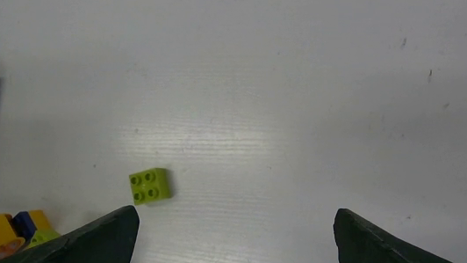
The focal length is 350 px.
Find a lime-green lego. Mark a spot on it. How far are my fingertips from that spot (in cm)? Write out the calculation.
Where the fingertips would meet: at (233, 216), depth ≈ 14.9 cm
Lime-green lego: at (148, 184), depth ≈ 34.0 cm
Forward = object depth - fingertip depth = 34.0 - 14.9 = 19.1 cm
Right of the fingertips ≈ -9.1 cm
Down from the fingertips ≈ -0.8 cm
Distance = √(forward² + right² + down²) = √(19.1² + (-9.1)² + (-0.8)²) = 21.2 cm
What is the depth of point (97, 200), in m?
0.38
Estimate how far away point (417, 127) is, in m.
0.29
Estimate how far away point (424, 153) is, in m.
0.29
